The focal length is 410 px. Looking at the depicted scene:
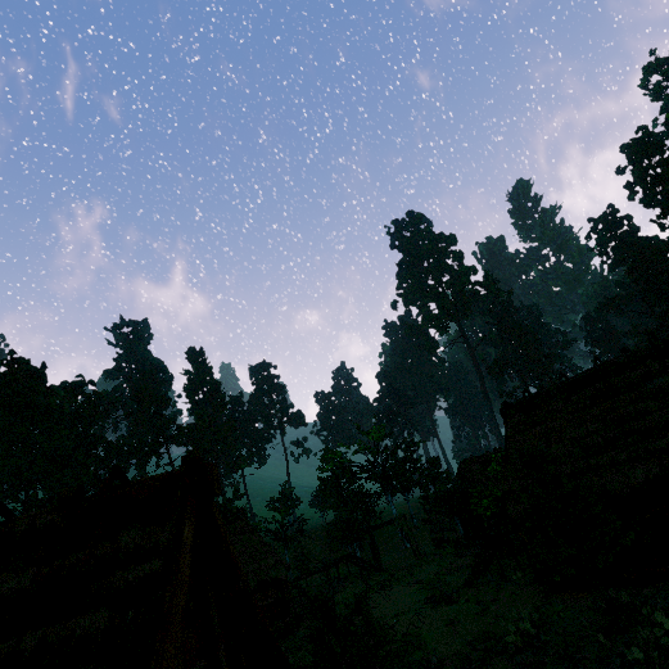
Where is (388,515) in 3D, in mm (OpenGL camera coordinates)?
(8325, -28001, -61449)

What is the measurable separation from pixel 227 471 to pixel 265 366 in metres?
21.8

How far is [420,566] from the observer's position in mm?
29812

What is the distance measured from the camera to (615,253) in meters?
67.7

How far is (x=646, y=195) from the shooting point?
62969 millimetres

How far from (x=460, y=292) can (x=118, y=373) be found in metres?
59.8

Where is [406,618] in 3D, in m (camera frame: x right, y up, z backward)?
(3.46, -13.66, -18.84)

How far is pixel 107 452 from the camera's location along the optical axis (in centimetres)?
5151

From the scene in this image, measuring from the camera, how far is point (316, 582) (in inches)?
1426

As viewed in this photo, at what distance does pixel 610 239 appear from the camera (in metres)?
68.6

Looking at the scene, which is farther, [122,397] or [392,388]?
[392,388]

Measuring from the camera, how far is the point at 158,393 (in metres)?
65.0

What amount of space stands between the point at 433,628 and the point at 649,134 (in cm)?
7549

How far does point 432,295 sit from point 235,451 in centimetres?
4285

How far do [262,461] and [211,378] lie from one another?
16.8 m

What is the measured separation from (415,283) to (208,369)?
1553 inches

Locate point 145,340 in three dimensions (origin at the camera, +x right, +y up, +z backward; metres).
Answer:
(-34.74, -1.43, -76.45)

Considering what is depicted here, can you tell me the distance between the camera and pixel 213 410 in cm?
6663

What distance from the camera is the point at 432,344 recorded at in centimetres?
7577
